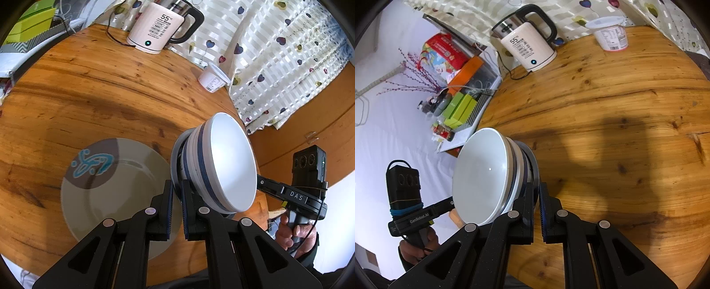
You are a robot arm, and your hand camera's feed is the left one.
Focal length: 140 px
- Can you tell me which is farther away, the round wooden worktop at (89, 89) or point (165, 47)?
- Point (165, 47)
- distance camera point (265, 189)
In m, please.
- 0.165m
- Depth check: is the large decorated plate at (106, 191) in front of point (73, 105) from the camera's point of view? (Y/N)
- Y
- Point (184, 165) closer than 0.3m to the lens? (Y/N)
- Y
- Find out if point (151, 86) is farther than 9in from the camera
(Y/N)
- Y
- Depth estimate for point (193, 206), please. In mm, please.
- 86mm
